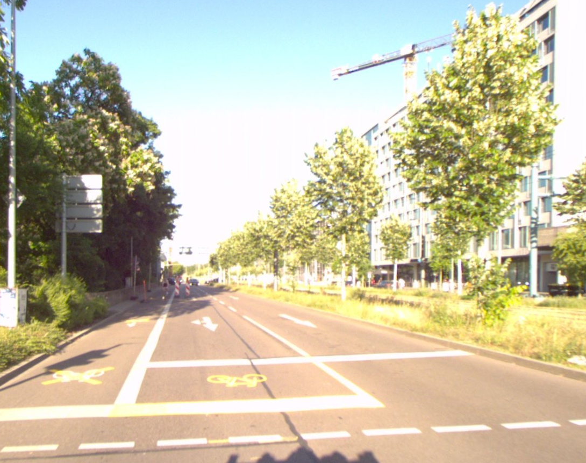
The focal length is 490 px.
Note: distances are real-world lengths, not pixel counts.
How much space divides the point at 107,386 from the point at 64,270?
1191 centimetres

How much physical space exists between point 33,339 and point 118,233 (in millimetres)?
20614

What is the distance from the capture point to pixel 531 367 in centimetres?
845

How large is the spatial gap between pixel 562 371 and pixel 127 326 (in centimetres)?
1275

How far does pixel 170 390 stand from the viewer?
271 inches

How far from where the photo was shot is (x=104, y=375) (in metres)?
7.83

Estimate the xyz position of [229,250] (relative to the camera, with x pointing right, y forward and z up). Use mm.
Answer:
(-8474, 60951, -2494)

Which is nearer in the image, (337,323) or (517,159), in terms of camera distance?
(517,159)

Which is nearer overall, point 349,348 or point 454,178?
point 349,348

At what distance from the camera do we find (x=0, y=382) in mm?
6720

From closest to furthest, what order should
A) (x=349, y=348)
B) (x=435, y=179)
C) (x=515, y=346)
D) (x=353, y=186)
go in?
1. (x=515, y=346)
2. (x=349, y=348)
3. (x=435, y=179)
4. (x=353, y=186)

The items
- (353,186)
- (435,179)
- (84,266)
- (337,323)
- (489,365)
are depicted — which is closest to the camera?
(489,365)

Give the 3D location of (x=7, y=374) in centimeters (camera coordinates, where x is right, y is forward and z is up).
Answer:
(-481, 735, -237)

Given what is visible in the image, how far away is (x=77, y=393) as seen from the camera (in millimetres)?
6564

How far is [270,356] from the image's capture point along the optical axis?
32.3ft

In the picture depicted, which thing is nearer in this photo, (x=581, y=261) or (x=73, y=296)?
(x=73, y=296)

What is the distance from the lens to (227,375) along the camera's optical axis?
320 inches

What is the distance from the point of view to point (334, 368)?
28.8 ft

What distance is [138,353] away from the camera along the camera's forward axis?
33.7 ft

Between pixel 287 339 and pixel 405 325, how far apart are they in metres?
3.48

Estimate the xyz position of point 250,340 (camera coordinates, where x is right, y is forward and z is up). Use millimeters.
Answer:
(-1184, 12451, -2814)

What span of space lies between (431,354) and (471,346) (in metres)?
0.92

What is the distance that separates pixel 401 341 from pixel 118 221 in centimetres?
2259
